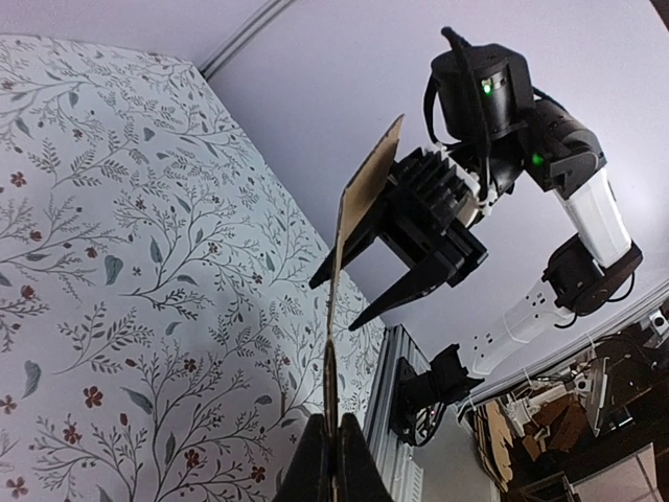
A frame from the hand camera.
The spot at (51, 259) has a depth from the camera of 23.2 centimetres.
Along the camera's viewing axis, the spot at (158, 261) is 33.7 centimetres out.
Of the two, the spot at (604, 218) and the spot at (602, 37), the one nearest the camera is the spot at (604, 218).
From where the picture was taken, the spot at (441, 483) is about 53.8 centimetres away.
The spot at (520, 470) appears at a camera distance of 326.1 centimetres.
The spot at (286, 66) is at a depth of 68.9 centimetres.
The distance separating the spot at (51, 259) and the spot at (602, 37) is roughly 92.6 centimetres.
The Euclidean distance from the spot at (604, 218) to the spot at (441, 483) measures 53.2 centimetres.
